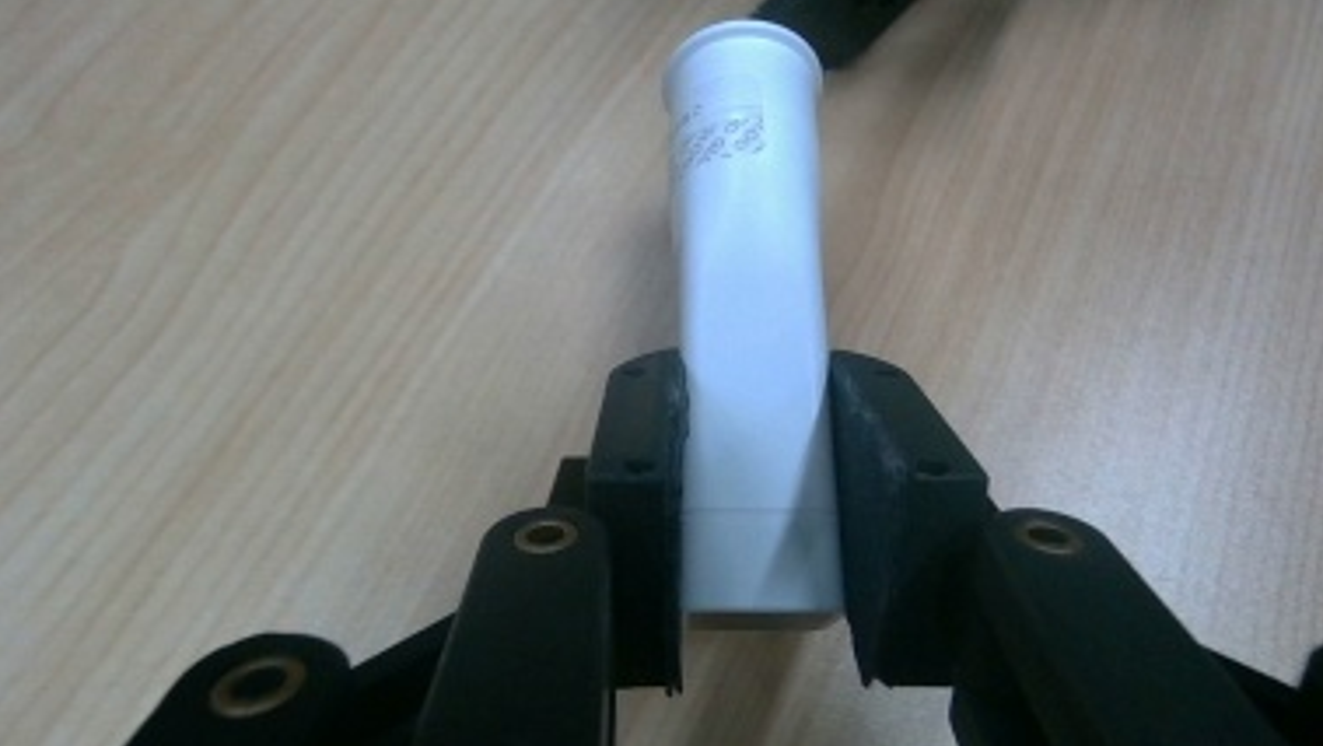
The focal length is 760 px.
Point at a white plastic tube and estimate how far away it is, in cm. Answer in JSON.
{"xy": [761, 565], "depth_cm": 9.1}
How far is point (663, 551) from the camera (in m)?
0.078
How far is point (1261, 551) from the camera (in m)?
0.120
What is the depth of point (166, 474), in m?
0.139
